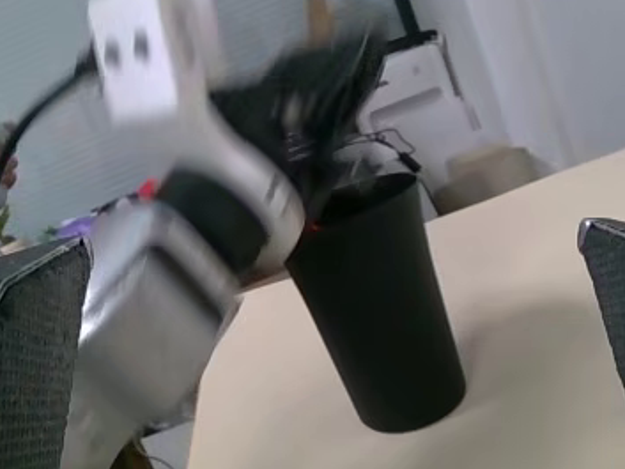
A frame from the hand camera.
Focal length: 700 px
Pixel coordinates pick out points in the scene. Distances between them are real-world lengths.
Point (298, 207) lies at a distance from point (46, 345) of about 181mm.
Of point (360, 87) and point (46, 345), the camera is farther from point (360, 87).
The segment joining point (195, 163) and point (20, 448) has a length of 171mm.
